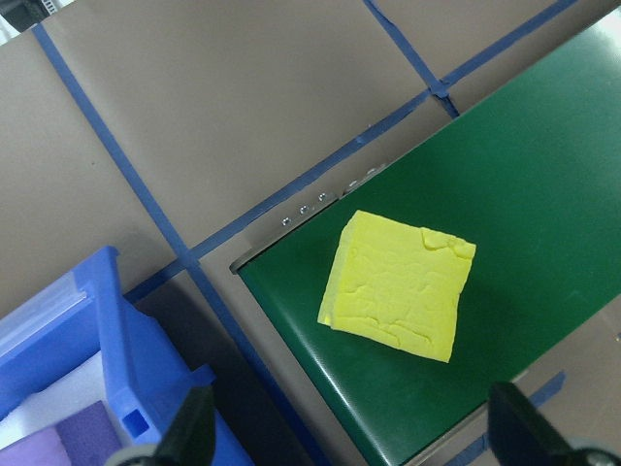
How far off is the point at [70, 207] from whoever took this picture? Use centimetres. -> 35.5
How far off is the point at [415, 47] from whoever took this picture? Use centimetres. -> 37.4
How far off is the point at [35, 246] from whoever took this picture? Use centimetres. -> 35.0
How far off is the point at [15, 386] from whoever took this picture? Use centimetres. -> 28.7
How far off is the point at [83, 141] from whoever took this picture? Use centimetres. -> 36.2
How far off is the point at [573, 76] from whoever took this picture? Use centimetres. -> 29.3
